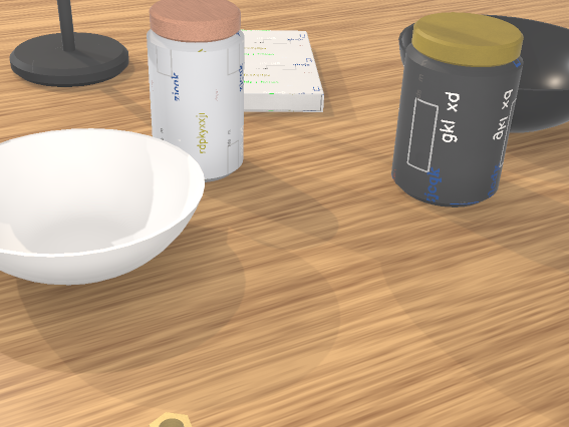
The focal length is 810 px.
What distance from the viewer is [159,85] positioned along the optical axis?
592 mm

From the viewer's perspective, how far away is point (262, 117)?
736 mm

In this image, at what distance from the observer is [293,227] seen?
0.579 meters

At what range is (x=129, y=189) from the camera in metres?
0.582

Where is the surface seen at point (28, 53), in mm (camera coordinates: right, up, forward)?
(-247, 155, 799)

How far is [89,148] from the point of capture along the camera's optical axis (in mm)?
589

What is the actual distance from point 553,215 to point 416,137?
0.396 ft

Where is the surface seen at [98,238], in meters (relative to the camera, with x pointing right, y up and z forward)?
(-0.125, -0.017, 0.550)

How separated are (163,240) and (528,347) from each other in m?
0.224

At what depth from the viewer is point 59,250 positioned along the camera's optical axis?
1.760 feet

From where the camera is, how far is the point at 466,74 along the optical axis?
1.810ft

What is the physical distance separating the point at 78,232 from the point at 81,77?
0.861 feet

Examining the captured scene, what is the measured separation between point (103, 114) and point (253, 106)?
13.3 centimetres

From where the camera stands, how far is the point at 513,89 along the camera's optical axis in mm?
571

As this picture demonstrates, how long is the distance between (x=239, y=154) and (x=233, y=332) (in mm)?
196

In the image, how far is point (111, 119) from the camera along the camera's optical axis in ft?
2.363

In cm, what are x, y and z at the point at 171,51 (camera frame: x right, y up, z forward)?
(-7.9, 11.3, 57.2)
